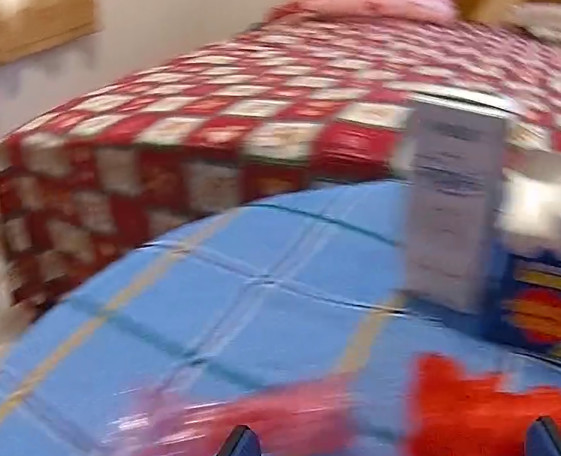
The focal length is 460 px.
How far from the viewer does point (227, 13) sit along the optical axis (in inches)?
103.65

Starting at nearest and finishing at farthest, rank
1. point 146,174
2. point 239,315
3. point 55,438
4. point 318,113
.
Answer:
point 55,438 → point 239,315 → point 318,113 → point 146,174

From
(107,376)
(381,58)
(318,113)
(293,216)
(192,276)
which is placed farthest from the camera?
(381,58)

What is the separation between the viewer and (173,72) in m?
1.092

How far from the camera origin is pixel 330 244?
1.075 feet

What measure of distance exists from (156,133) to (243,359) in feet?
1.657

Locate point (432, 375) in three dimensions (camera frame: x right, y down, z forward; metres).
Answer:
(0.064, 0.063, 0.183)

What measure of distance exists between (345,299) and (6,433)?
0.722ft

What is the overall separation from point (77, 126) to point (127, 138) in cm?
17.1

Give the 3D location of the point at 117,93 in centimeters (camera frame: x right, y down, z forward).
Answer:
(-37.6, -30.9, 97.6)

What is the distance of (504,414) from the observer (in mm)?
153

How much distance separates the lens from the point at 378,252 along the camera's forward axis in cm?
31.6

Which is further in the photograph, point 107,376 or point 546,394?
point 107,376

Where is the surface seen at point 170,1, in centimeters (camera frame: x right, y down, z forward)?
(-66.9, -127.5, 234.2)

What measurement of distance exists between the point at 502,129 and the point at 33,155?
88.2cm

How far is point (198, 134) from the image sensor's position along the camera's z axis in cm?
63.6

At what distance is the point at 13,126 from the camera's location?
170.2cm

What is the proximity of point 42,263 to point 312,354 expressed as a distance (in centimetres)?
96.8

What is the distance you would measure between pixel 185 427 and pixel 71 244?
0.843 meters

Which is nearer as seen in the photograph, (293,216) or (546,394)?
(546,394)

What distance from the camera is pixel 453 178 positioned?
0.765 ft

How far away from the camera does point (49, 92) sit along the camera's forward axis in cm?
183.4
